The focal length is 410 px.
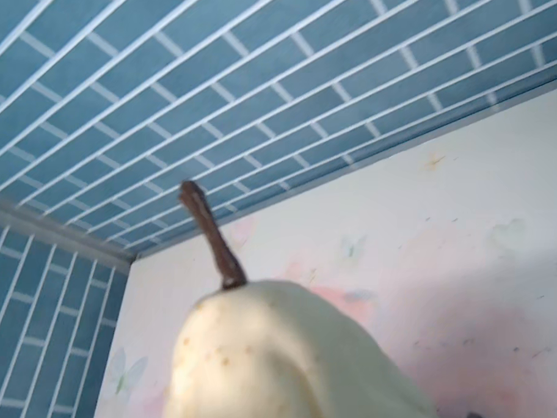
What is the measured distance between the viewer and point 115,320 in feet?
2.960

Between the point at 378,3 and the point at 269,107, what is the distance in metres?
0.197

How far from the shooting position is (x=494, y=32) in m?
0.424

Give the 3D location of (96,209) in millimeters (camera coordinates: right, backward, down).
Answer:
(-325, -801, 1)

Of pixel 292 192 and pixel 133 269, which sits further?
pixel 133 269

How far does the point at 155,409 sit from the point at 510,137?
0.623m

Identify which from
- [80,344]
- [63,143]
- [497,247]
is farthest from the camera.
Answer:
[80,344]

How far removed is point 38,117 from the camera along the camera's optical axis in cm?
60.3

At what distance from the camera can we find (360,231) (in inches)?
21.58

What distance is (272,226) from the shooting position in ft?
2.192

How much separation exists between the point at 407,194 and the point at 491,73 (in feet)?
0.558

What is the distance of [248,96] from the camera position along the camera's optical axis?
0.543 m

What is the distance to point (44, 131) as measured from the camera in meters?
0.629

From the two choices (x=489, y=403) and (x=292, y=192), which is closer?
(x=489, y=403)

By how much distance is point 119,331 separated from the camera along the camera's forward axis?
2.710 feet

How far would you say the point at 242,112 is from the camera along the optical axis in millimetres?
567

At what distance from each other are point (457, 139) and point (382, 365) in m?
0.488

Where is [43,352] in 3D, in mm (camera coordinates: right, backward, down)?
(-405, -787, 235)

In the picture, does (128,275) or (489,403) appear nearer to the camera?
(489,403)

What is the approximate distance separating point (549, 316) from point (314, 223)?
32.7cm

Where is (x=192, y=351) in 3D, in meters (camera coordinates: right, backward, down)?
(-0.016, -0.081, 0.025)

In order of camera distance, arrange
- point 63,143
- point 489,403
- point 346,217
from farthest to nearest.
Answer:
point 63,143, point 346,217, point 489,403

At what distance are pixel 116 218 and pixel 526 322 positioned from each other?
0.707 m
